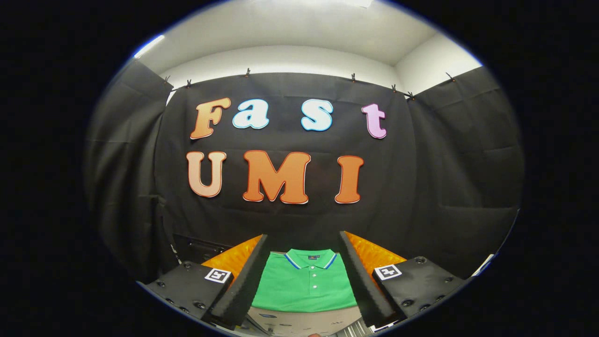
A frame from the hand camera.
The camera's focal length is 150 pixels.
the spot at (219, 267)-to-spot at (388, 188) depth gap - 33.8 inches
closer one (the square marker tag at (218, 275), the spot at (342, 201)) - the square marker tag at (218, 275)
sensor-to-spot at (318, 286) distance - 11.6 inches
the spot at (309, 82) depth - 36.6 inches
